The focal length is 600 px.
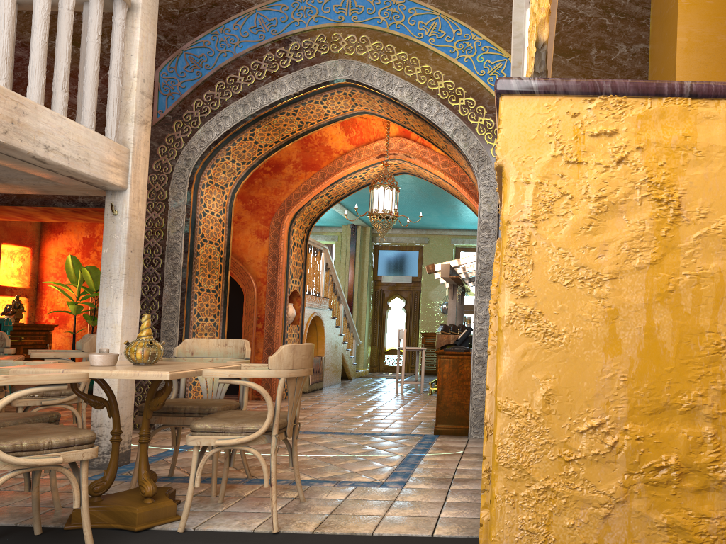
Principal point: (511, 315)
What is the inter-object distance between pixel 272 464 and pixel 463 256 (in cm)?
1504

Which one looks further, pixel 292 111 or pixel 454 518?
pixel 292 111

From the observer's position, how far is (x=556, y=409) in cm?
164

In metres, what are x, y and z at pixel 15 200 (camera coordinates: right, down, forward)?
(-6.17, -1.43, 7.52)

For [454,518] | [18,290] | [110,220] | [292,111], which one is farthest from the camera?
[18,290]

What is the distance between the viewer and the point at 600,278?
1648 mm

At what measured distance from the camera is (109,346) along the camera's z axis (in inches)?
210

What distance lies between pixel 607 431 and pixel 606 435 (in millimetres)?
14

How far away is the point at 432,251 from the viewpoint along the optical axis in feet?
60.7

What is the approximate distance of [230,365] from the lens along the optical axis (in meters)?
4.28

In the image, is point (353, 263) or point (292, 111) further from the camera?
point (353, 263)

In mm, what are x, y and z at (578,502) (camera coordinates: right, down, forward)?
(199, 507, 1633)

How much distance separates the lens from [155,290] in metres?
7.47

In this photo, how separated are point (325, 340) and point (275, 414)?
32.0 feet

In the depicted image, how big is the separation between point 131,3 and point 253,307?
5.95 m

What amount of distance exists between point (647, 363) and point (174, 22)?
8455 millimetres

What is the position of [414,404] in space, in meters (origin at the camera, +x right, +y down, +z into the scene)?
(-1.62, 1.57, 10.56)

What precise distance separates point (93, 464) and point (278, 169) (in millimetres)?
6716

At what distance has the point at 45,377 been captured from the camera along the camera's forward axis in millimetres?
3077

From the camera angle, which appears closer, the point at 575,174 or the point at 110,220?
the point at 575,174

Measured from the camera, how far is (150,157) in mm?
7533

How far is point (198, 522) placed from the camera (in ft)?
12.8

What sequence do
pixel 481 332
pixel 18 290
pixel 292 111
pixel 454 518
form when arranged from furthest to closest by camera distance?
pixel 18 290
pixel 292 111
pixel 481 332
pixel 454 518
